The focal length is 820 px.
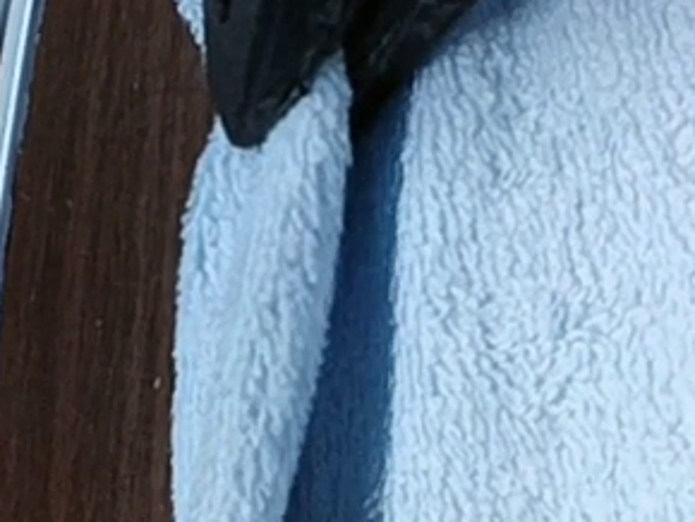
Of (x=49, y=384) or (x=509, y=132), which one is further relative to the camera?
(x=49, y=384)

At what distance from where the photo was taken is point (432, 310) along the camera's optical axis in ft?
0.29

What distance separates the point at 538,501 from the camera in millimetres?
79

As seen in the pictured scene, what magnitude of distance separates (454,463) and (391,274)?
22 millimetres

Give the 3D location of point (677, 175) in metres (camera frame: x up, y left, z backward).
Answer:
(0.008, -0.032, -0.074)

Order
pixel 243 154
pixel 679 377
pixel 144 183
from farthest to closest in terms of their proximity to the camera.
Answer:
pixel 144 183, pixel 243 154, pixel 679 377

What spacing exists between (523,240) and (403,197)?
0.01 m

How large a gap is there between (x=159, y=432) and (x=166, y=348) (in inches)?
0.53

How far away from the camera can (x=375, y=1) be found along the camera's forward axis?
0.08 m

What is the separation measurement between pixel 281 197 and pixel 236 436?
0.03 metres

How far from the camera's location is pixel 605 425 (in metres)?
0.08

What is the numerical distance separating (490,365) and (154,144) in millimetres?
75

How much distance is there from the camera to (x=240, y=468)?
8.2cm

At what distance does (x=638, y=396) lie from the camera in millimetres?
74

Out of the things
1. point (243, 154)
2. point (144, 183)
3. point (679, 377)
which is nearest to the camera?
point (679, 377)

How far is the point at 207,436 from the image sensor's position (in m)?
0.09

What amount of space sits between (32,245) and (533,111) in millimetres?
107

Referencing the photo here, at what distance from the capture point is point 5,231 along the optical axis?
0.516 ft

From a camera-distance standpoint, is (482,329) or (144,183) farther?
(144,183)

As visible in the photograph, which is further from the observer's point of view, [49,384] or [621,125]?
[49,384]

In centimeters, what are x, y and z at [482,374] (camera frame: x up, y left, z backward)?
(-1.2, -1.4, -8.4)

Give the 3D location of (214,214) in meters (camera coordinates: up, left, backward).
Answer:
(0.006, 0.016, -0.097)

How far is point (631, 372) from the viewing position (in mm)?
75
